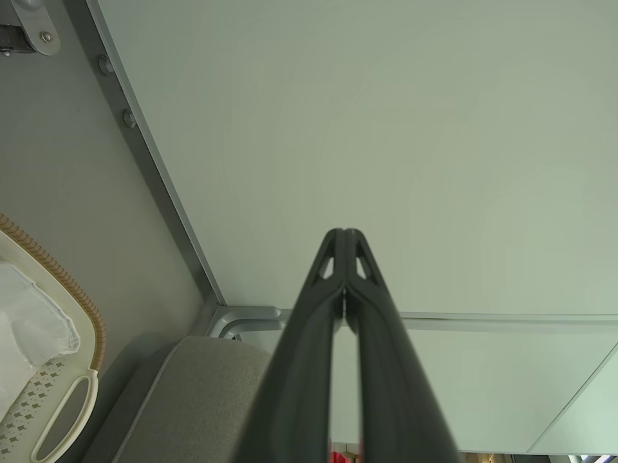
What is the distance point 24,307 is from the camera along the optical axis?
0.396 metres

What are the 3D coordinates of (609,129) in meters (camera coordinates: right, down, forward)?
(0.494, -0.168, 0.460)

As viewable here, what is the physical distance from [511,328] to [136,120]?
966 millimetres

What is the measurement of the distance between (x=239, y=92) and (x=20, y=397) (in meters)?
0.529

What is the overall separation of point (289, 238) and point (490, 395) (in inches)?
32.45

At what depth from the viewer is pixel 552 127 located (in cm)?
47.7

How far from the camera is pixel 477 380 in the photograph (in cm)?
91.6

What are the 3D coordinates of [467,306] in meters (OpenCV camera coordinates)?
(0.405, 0.192, 0.778)

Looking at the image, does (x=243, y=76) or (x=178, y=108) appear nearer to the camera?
(x=243, y=76)

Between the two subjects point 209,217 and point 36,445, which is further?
point 209,217

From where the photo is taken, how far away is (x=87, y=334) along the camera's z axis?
0.432 metres

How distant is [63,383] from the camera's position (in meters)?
0.421

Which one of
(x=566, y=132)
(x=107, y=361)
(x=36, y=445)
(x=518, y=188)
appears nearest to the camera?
(x=36, y=445)

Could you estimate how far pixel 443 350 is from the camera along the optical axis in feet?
2.863

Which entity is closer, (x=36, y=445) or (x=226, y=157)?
(x=36, y=445)

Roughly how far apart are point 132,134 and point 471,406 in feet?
4.120

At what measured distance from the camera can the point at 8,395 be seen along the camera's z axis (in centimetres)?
39.7

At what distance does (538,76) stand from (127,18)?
0.648m

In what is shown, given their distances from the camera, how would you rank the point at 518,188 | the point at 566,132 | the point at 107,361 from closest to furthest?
the point at 566,132 < the point at 518,188 < the point at 107,361

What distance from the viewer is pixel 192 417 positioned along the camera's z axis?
546 mm

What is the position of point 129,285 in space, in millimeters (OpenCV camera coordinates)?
(-370, 111, 684)

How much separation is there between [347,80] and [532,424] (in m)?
1.267

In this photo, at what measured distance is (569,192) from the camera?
0.537 m
